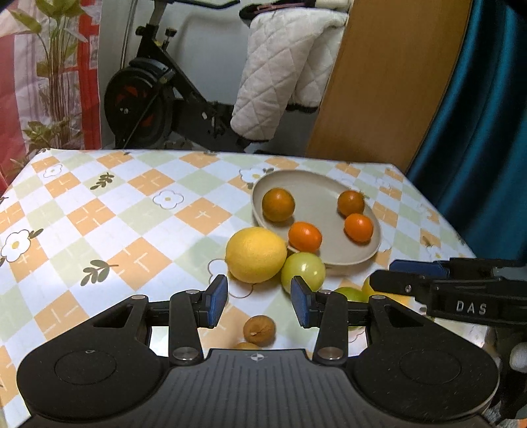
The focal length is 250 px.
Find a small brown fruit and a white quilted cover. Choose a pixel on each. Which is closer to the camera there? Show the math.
Small brown fruit: at (259, 330), depth ≈ 19.8 cm
White quilted cover: at (283, 72), depth ≈ 65.0 cm
Depths: 19.8 < 65.0
Closer to the camera: small brown fruit
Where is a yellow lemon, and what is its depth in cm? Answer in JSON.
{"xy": [256, 254], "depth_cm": 22.9}
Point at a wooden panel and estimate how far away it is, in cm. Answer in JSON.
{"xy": [389, 82], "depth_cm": 49.3}
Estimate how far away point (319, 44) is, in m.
0.622
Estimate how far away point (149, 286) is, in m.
0.228
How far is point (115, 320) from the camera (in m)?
0.078
